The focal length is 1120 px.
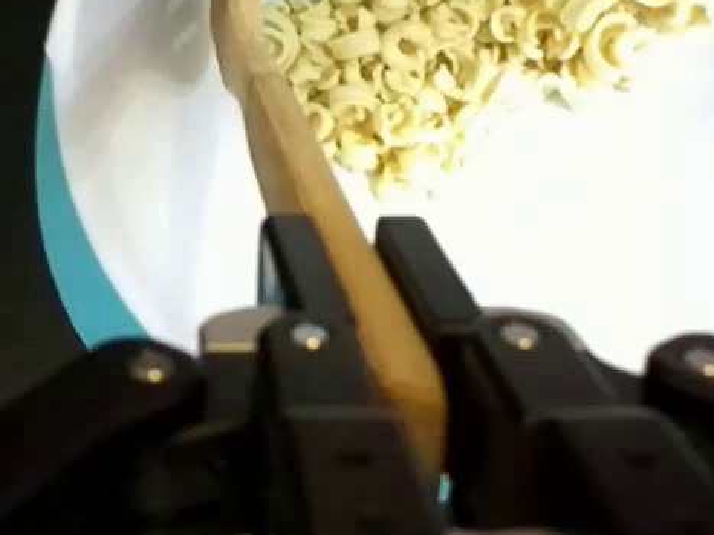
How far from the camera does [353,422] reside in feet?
0.349

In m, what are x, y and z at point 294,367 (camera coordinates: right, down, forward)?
(-0.007, 0.011, 0.123)

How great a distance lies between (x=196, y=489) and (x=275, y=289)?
0.121 ft

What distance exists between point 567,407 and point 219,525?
0.040 metres

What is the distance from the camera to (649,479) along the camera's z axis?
0.102m

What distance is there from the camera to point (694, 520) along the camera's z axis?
0.320 feet

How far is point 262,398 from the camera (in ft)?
0.401

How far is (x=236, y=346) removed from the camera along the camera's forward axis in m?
0.134

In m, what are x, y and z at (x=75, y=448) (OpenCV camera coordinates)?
(-0.027, 0.017, 0.105)

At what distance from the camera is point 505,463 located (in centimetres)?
12.2

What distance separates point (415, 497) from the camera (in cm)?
9.7

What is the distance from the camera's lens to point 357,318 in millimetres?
147

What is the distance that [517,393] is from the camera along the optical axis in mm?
122

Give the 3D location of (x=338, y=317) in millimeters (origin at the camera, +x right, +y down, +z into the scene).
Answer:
(-3, 6, 138)
